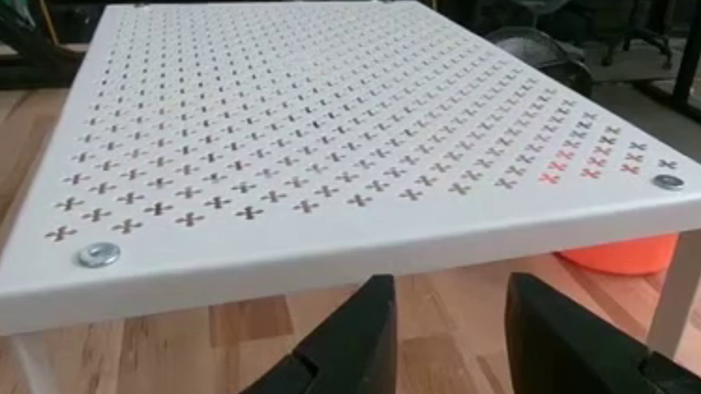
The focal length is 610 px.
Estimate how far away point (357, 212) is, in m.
0.171
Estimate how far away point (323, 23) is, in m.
0.379
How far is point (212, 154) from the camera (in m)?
0.201
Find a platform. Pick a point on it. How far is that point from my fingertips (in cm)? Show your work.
Where the fingertips would meet: pixel (458, 299), depth ≈ 10.9 cm
Platform: pixel (353, 121), depth ≈ 23.6 cm
Forward = object depth - fingertip depth = 23.6 - 10.9 = 12.7 cm
Right of the fingertips ≈ -2.8 cm
Down from the fingertips ≈ -4.7 cm
Straight-line distance = √(forward² + right² + down²) = √(12.7² + (-2.8)² + (-4.7)²) = 13.8 cm
